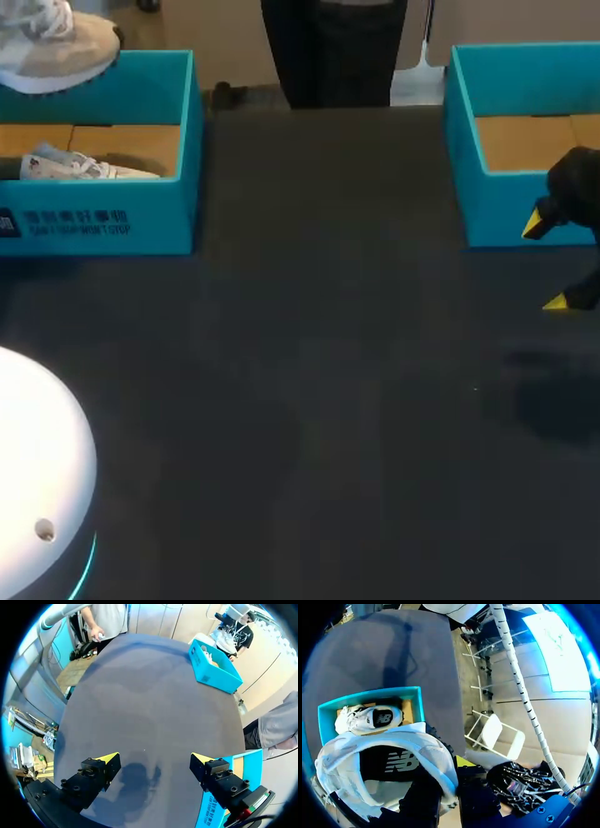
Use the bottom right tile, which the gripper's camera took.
lens-to-point at (469, 728) distance ... 153cm
depth reading for the point at (449, 706) ... 45cm
camera range to the point at (513, 688) ... 121cm
distance camera to the point at (405, 669) ... 35cm
the point at (467, 713) depth value ... 150cm
foreground pick, the point at (502, 651) vs the point at (391, 663) ... the point at (391, 663)
